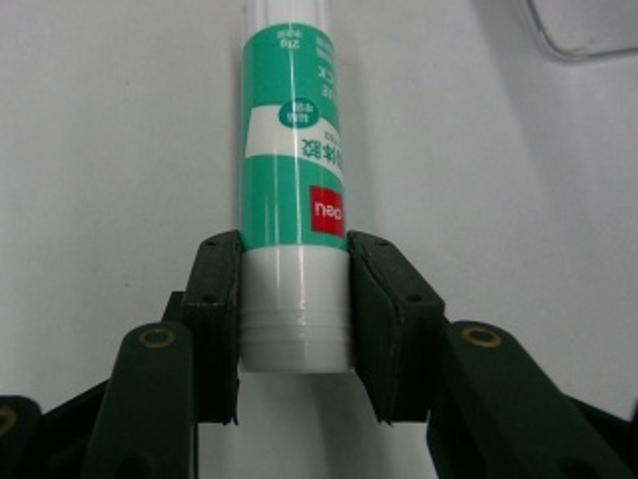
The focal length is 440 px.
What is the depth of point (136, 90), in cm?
13.1
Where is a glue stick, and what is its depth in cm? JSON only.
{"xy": [296, 336], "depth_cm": 7.7}
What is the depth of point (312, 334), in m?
0.077
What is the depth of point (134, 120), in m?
0.128
